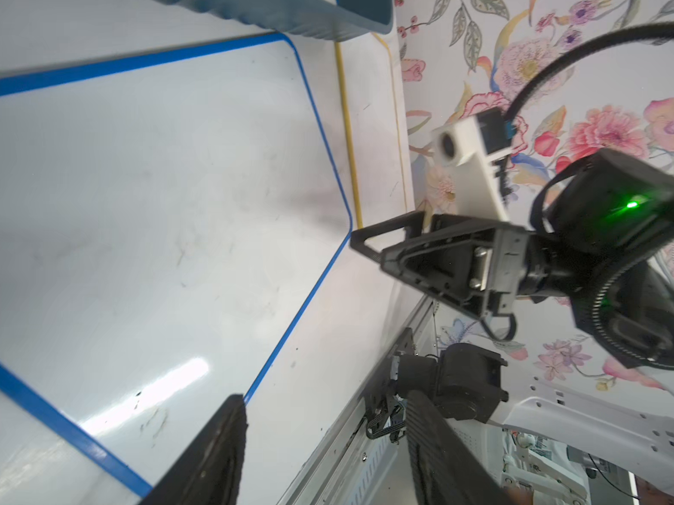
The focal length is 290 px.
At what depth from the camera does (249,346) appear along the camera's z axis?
0.727 ft

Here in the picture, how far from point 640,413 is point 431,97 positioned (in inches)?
24.10

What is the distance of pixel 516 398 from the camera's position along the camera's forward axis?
14.56 inches

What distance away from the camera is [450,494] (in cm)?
6.6

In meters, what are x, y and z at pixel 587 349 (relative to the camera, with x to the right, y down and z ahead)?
(0.517, 0.187, 0.613)

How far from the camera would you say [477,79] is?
0.608 meters

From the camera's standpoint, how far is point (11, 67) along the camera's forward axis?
0.115 meters

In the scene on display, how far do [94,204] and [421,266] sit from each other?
0.654ft

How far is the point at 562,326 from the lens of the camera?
627 mm

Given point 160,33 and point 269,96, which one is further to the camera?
point 269,96

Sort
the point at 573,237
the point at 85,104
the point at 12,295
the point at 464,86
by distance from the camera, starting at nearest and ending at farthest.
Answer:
the point at 12,295
the point at 85,104
the point at 573,237
the point at 464,86

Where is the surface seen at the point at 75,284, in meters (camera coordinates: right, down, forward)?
(-0.123, 0.014, 0.132)

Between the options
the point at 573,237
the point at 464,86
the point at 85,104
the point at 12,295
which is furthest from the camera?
the point at 464,86

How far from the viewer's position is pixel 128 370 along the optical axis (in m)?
0.150

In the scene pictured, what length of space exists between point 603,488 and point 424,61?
3.666ft

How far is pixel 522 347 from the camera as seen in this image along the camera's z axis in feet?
2.206

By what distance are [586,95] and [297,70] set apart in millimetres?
564

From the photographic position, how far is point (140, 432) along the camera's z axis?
15.5cm

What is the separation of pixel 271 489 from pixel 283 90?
0.326 metres

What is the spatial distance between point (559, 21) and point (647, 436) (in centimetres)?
62.5

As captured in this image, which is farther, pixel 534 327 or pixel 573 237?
pixel 534 327

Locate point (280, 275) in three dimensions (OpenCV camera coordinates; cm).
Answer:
(-5.0, 1.9, 25.5)
